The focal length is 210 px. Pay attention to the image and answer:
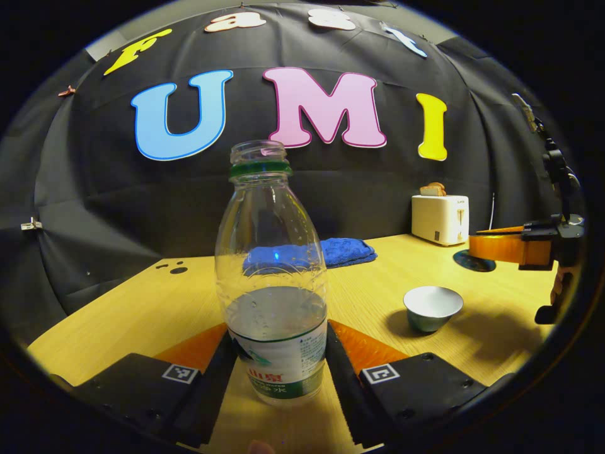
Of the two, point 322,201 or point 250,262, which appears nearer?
point 250,262

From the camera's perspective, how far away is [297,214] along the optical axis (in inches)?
3.93

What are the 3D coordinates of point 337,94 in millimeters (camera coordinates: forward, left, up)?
(466, -111, 432)

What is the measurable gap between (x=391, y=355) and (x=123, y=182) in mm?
722

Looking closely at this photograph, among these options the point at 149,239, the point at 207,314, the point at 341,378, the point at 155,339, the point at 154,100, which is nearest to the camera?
the point at 341,378

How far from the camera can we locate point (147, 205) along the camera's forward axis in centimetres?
47.8

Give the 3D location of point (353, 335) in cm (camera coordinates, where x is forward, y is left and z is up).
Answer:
(11.2, -3.5, -7.9)

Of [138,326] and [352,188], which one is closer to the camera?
[138,326]

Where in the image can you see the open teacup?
(432,306)

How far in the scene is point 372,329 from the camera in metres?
0.236

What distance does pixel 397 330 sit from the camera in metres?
0.225

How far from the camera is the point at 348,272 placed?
1.462ft

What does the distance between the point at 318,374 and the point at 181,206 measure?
0.570 meters

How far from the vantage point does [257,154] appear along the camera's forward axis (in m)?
0.093

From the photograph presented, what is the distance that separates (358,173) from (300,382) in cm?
59.4

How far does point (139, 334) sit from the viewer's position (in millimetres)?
203

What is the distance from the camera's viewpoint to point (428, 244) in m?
0.579

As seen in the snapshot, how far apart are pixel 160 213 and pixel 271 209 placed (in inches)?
22.70
